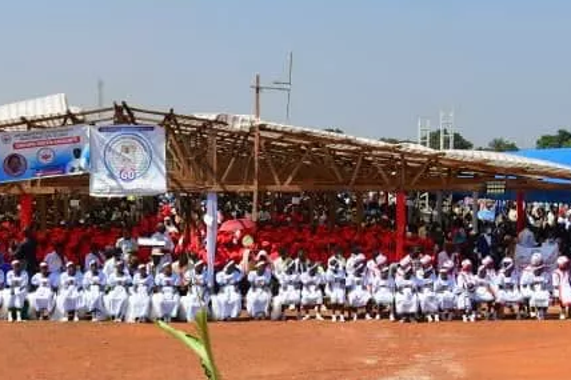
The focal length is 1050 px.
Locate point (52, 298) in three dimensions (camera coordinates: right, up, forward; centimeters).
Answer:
(-399, -185, 1791)

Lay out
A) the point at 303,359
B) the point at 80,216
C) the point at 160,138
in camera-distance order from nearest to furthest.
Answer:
the point at 303,359
the point at 160,138
the point at 80,216

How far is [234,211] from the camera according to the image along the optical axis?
3282 centimetres

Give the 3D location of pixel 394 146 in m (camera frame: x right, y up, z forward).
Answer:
(1.97, 0.80, 19.35)

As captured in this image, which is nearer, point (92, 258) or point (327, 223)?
point (92, 258)

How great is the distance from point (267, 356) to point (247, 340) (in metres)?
1.50

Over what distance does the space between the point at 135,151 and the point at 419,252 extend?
19.4 ft

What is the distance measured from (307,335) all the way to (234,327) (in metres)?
1.46

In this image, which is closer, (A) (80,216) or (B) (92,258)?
(B) (92,258)

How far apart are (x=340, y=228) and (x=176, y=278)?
5.33 metres

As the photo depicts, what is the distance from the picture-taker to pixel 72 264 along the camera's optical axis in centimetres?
1843

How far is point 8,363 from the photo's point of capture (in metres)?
13.7

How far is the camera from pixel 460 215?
3729cm

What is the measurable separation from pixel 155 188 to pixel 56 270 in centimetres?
242

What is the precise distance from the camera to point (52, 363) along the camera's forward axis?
13.8m

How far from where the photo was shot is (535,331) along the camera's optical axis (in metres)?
17.5

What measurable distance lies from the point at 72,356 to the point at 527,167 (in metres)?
9.66

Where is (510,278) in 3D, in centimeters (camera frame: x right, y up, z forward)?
(409, -161, 1953)

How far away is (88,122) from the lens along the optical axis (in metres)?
18.3

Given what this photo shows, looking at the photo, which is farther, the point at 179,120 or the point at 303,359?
the point at 179,120

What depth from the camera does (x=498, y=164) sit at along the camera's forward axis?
1981 cm

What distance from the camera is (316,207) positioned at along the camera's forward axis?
3358 centimetres

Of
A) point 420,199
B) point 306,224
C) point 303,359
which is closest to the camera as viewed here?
point 303,359
